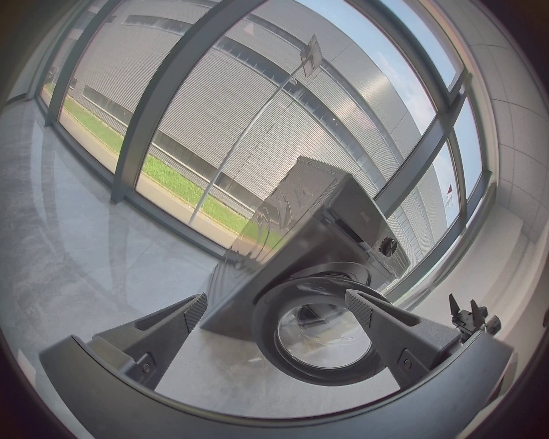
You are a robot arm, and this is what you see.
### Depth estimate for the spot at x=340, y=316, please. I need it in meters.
0.610 meters.

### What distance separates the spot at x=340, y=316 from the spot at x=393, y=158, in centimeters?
106.3 centimeters.

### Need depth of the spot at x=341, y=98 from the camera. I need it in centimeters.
66.4 centimeters.

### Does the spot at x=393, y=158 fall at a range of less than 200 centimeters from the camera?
Yes.

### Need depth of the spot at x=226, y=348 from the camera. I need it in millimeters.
552 millimeters.

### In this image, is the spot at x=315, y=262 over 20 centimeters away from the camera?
Yes.

